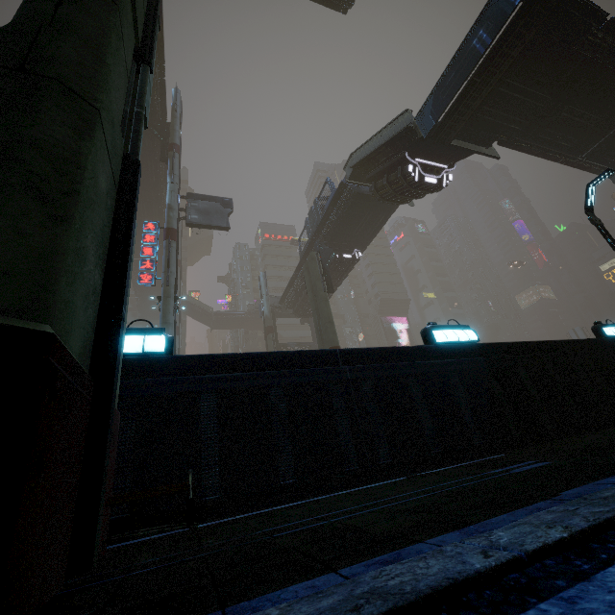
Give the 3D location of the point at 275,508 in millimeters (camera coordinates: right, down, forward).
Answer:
(-364, 2279, 3480)

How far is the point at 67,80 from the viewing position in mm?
2125

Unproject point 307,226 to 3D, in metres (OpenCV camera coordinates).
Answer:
(0.05, -7.66, 29.00)

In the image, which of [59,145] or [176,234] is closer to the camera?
[59,145]

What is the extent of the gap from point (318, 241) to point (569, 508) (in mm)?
25444

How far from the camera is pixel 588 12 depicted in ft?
39.5

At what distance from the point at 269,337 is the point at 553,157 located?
2969cm

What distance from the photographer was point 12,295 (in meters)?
1.40

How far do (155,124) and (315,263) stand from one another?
1869cm

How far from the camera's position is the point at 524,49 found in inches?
504

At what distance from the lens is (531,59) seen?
43.3 feet

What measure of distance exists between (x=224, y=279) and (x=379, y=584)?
255ft

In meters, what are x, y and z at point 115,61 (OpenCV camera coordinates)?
(-1.85, -2.37, 2.97)

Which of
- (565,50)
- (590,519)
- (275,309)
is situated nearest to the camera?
(590,519)

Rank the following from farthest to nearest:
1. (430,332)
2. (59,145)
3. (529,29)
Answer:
(529,29)
(430,332)
(59,145)

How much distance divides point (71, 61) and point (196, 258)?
272ft

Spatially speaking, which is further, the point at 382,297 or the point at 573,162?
the point at 382,297

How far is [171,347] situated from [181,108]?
32.9 metres

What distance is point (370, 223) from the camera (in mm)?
25453

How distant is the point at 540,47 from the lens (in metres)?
12.9

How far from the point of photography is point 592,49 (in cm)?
1339

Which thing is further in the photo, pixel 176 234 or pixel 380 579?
pixel 176 234

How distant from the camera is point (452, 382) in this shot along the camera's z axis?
5.41 metres
